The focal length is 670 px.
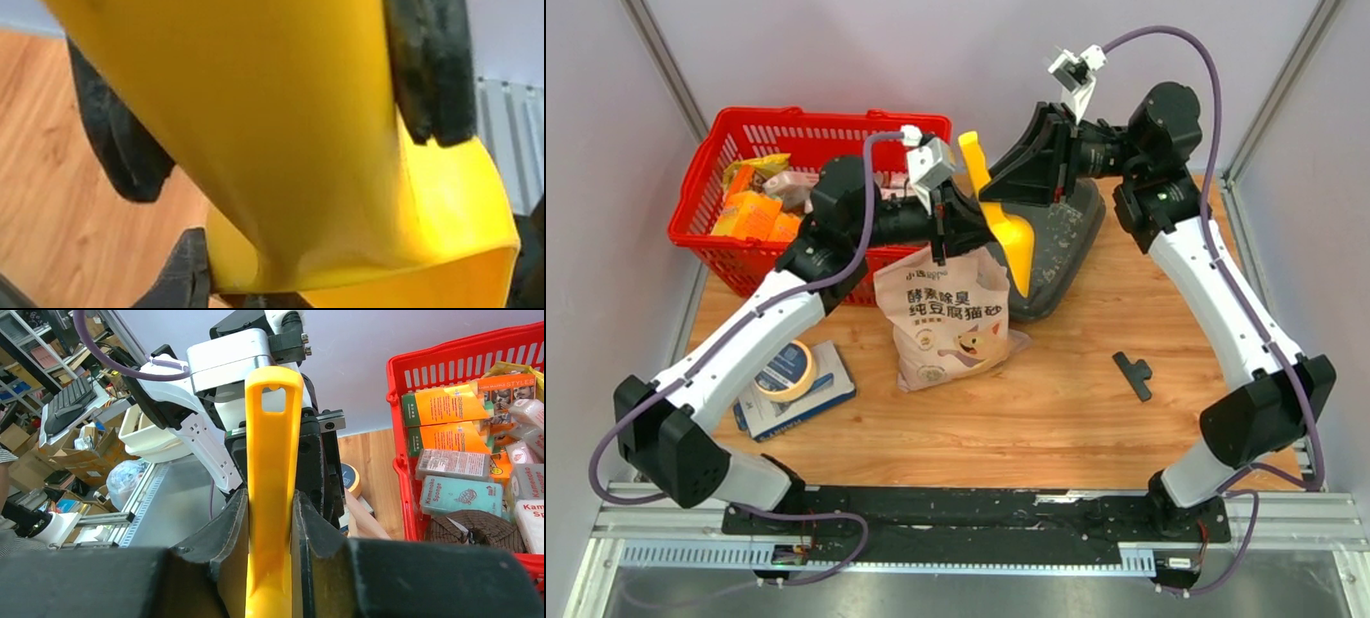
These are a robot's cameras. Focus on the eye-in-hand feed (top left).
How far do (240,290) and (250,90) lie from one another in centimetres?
5.9

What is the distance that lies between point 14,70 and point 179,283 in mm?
677

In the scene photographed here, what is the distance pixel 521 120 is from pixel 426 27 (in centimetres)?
77.7

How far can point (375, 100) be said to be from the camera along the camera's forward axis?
2.54 inches

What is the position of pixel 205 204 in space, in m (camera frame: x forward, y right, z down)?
(0.631, -0.063, 0.048)

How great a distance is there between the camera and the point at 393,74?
6.2 centimetres

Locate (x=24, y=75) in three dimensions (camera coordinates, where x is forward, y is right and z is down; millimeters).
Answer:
(719, -270, -86)

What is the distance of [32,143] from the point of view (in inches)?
25.84

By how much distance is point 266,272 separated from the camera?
0.344 feet

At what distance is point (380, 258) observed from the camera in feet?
0.334

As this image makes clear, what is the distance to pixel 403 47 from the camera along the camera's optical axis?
0.057 meters

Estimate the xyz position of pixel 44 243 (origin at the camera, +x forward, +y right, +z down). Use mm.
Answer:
(582, -201, 79)

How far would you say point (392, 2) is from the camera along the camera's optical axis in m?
0.057

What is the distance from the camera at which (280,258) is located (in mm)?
98

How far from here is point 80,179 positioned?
63.5 cm
